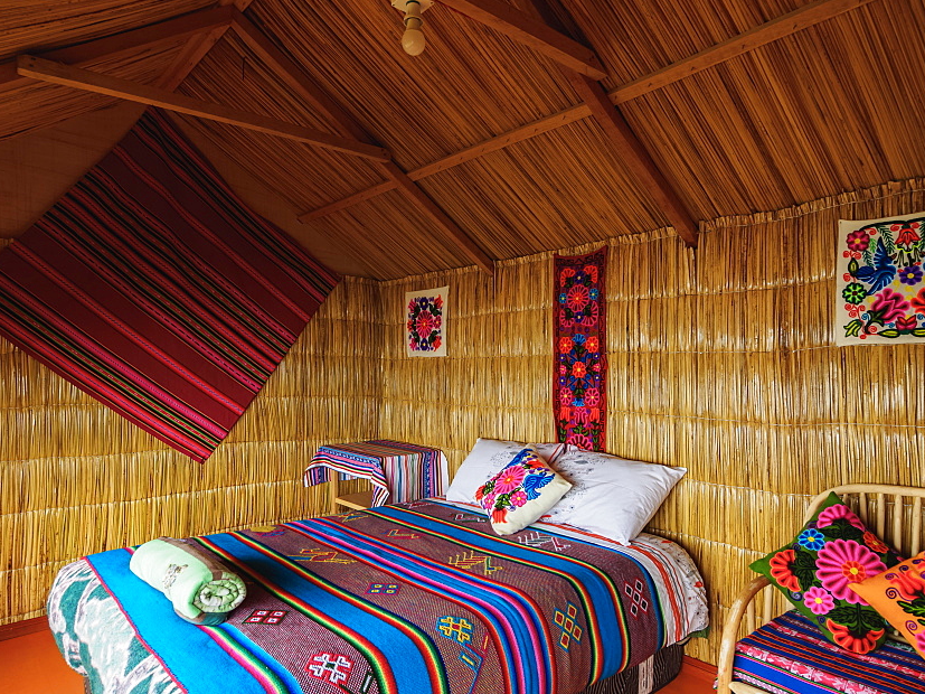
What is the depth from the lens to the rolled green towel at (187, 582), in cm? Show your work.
Edge pixels: (140, 545), (227, 618)
Real size across the view ≈ 37.2 cm
Apparent size = sqrt((227 - 140)^2 + (618 - 545)^2) = 114 px
Focal length ≈ 630 px
Distance from the camera = focal length * real size / apparent size = 630 * 37.2 / 114 = 205.6 cm
